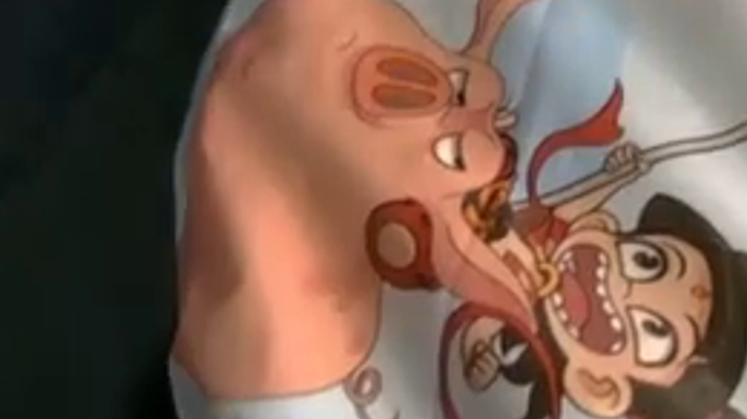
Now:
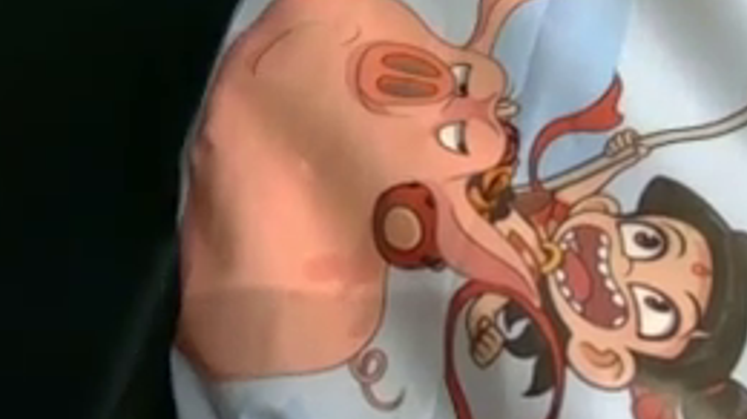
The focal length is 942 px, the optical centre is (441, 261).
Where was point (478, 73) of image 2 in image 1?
moved
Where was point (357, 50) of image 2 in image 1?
moved
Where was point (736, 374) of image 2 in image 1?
moved
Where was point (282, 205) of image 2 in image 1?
moved
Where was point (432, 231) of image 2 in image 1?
moved
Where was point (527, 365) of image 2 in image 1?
moved
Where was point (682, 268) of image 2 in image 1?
moved
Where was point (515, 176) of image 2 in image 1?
moved
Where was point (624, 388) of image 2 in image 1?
moved
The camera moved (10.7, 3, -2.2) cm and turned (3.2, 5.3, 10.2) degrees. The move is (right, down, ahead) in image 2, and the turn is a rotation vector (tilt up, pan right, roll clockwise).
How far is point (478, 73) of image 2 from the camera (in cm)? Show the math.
In image 1: it moved, so can't triangulate
Depth ≈ 10.1 cm
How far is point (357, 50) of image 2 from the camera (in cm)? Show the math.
In image 1: it moved, so can't triangulate
Depth ≈ 10.3 cm
